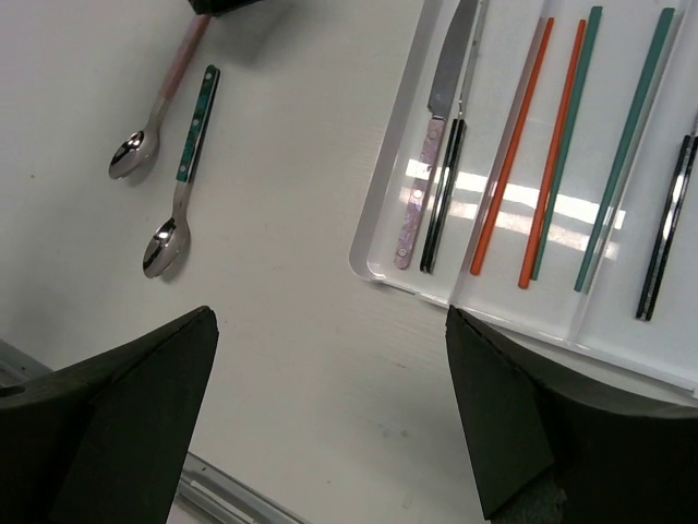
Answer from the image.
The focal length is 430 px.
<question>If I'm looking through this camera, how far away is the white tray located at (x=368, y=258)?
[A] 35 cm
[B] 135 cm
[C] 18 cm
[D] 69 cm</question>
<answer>[A] 35 cm</answer>
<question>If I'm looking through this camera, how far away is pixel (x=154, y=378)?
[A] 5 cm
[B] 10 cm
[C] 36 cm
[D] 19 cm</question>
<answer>[B] 10 cm</answer>
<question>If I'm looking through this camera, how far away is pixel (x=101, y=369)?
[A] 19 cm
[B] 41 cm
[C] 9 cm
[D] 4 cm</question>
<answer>[C] 9 cm</answer>
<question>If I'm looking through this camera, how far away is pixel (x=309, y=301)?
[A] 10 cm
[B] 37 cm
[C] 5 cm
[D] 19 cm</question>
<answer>[B] 37 cm</answer>
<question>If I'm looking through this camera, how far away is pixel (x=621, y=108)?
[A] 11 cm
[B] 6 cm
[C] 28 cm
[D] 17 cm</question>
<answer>[C] 28 cm</answer>
